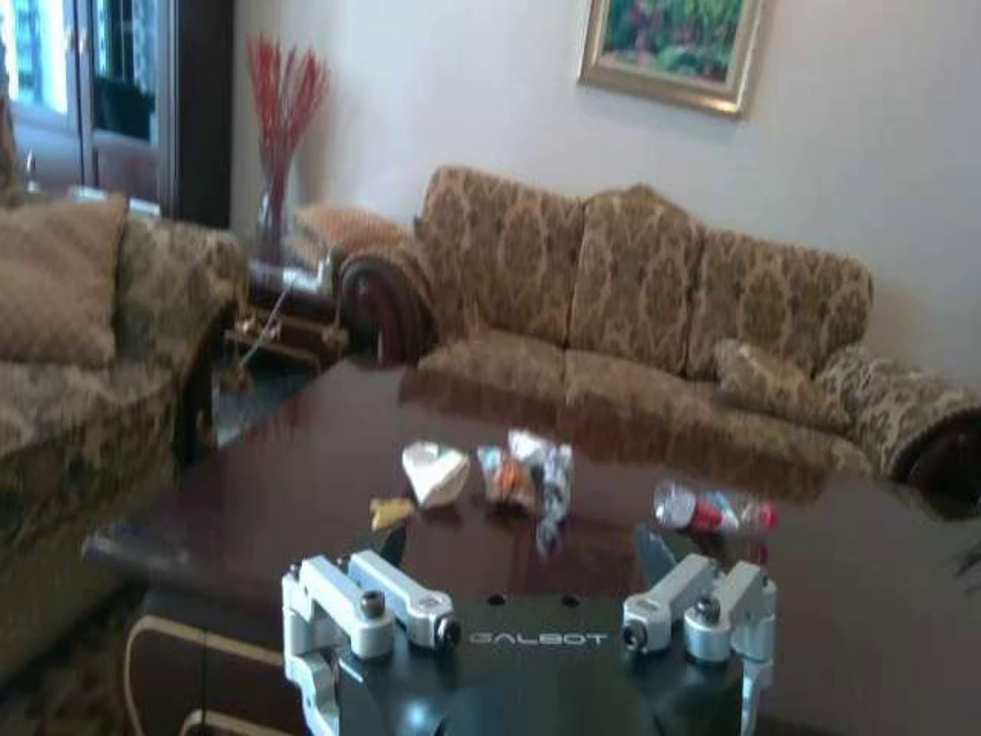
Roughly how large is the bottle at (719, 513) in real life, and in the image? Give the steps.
Physical span ~ 20.9 cm
Edge pixels: (654, 500), (775, 524)
Span in pixels = sqrt((775 - 654)**2 + (524 - 500)**2) = 123 px
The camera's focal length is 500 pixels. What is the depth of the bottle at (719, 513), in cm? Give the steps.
Distance = focal length * physical span / span in pixels = 500 * 20.9 / 123 = 85.0 cm
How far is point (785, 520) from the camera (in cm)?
92.8
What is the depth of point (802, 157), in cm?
229.9
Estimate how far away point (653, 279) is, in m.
2.166
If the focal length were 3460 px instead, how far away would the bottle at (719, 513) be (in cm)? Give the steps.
Distance = focal length * physical span / span in pixels = 3460 * 20.9 / 123 = 587.9 cm
